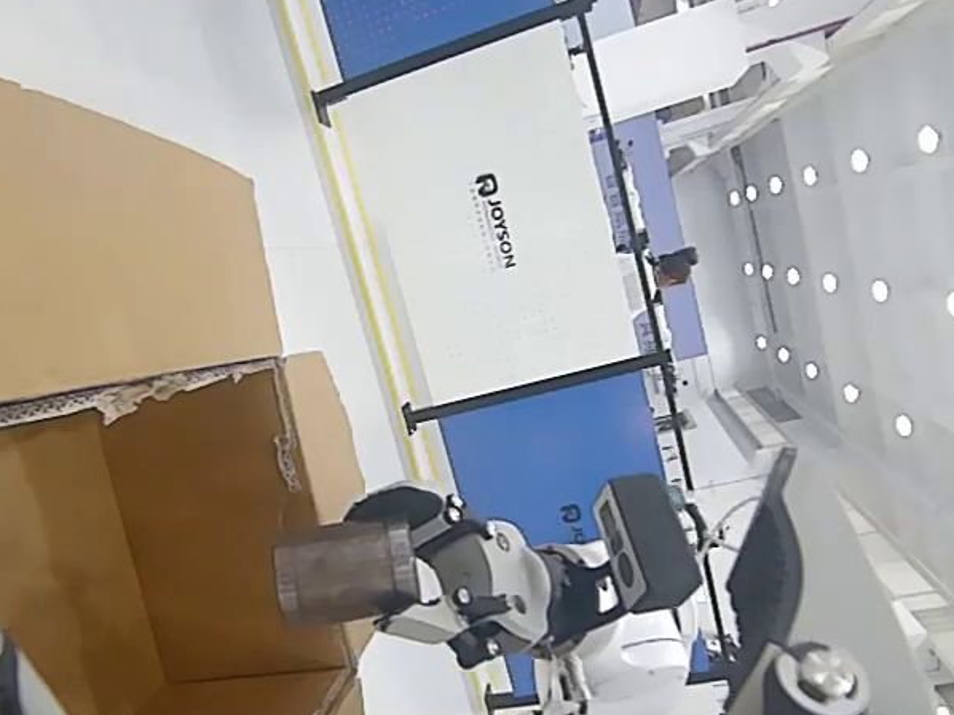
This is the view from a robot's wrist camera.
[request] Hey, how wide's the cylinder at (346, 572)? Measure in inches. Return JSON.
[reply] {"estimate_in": 2.0}
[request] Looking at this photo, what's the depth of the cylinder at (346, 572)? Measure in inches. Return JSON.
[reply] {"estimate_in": 14.8}
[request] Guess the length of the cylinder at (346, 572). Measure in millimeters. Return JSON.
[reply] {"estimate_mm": 70}
